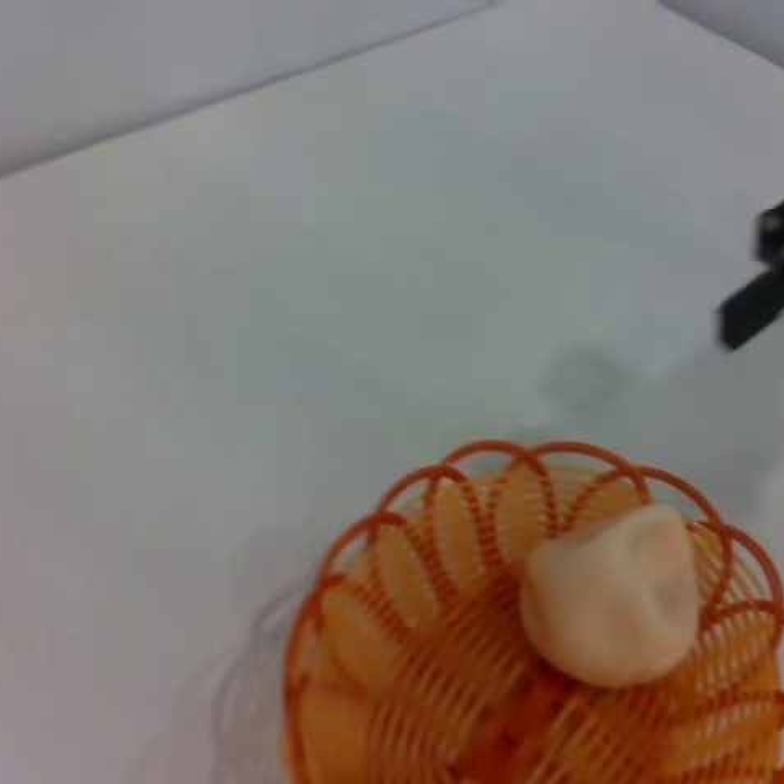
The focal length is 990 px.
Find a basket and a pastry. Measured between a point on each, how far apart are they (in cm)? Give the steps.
Basket: pixel (423, 685), depth ~ 29.2 cm
Pastry: pixel (610, 592), depth ~ 28.8 cm
Offset in the image plane ~ 6.1 cm
Depth offset = 29.2 - 28.8 = 0.4 cm
Straight-line distance = sqrt(offset in the image plane**2 + depth offset**2) = sqrt(6.1**2 + 0.4**2) = 6.1 cm
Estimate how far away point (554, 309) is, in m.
0.480
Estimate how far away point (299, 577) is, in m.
0.329
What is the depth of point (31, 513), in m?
0.319
